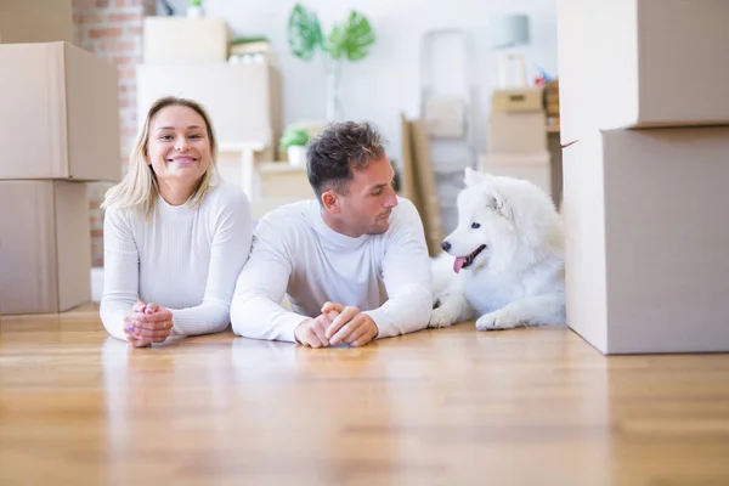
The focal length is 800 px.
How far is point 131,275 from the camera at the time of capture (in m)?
2.25

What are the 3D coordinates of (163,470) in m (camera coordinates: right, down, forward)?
(-0.27, 0.30, 1.06)

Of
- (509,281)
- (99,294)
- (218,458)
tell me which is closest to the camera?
(218,458)

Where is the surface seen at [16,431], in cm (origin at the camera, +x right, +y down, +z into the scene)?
(-55, 30, 127)

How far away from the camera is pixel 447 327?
7.46 feet

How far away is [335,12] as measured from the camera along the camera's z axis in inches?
229

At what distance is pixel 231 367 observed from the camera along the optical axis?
1.75 m

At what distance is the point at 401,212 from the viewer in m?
2.29

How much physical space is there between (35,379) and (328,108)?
166 inches

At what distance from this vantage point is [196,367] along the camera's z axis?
177 centimetres

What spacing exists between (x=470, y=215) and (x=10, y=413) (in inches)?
53.4

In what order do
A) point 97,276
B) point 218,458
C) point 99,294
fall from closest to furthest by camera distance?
1. point 218,458
2. point 99,294
3. point 97,276

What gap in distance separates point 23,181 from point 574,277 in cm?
198

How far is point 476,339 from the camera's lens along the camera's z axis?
2049mm

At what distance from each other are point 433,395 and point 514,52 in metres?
4.61

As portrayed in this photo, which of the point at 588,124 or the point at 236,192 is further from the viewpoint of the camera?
the point at 236,192

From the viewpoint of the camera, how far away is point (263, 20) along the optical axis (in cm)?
580

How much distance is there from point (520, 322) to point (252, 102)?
341 cm

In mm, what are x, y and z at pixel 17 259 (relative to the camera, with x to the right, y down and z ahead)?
(-1259, 60, 2893)

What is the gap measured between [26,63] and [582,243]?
207 cm

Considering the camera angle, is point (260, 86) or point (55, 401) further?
point (260, 86)

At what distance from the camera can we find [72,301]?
3062 millimetres

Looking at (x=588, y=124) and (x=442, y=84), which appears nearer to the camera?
(x=588, y=124)
